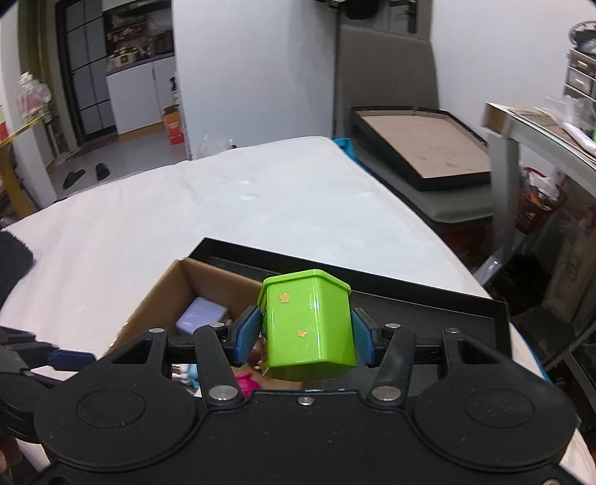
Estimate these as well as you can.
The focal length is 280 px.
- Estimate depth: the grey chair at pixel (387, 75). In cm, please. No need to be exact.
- 71 centimeters
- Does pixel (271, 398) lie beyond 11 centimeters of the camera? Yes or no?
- no
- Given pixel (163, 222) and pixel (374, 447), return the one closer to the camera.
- pixel (374, 447)
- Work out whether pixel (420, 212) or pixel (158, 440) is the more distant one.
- pixel (420, 212)
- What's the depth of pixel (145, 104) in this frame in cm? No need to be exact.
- 201 centimeters
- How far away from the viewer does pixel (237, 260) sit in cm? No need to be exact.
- 36 centimeters
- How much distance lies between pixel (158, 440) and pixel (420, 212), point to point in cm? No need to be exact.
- 53 centimeters
